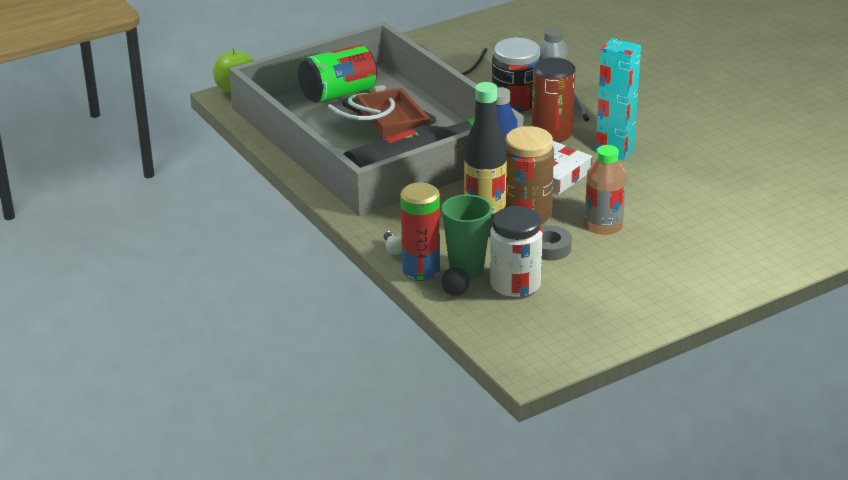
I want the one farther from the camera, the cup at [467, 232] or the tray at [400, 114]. The tray.
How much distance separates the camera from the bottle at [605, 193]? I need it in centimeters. 235 cm.
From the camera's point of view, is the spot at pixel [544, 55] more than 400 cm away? No.
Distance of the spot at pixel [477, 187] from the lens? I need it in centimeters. 235 cm.
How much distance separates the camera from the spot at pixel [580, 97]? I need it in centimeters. 274 cm.
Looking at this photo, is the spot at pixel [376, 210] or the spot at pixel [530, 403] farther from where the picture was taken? The spot at pixel [376, 210].
